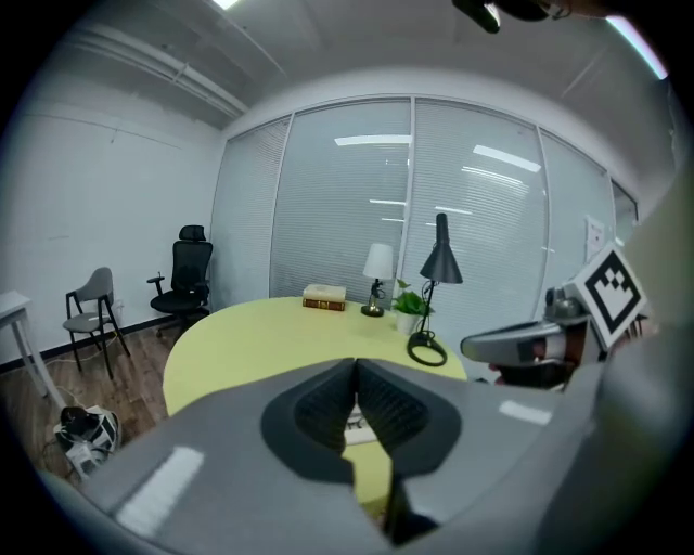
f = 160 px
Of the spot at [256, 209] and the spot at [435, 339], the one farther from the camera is the spot at [256, 209].
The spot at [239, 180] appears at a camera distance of 1454 millimetres.
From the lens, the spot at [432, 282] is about 593 millimetres away.
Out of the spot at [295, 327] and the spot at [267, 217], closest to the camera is the spot at [295, 327].
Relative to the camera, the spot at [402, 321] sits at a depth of 669 millimetres.
